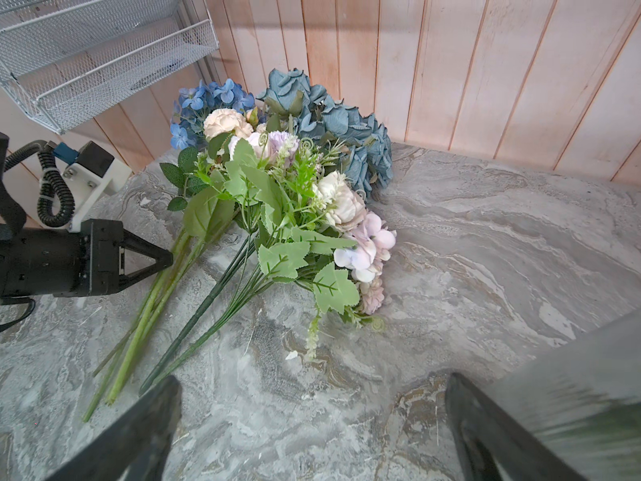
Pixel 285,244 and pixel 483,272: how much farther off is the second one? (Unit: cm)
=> 5.8 cm
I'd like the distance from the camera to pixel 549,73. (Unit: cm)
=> 35.0 cm
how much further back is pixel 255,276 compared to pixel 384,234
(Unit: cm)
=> 6.2 cm
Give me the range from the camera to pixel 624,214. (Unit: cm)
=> 32.5 cm
